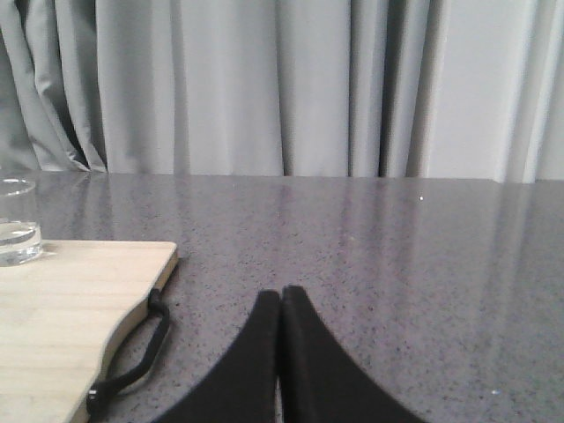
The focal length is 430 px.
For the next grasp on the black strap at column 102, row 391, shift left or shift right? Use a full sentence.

The black strap at column 102, row 391 is positioned to the gripper's left.

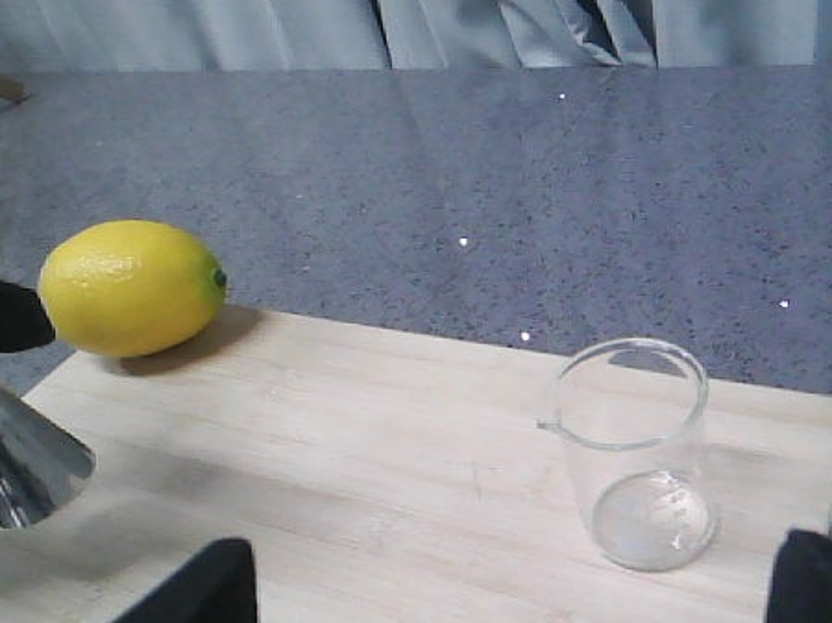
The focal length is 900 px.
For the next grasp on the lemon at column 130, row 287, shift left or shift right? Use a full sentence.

The lemon at column 130, row 287 is positioned to the gripper's left.

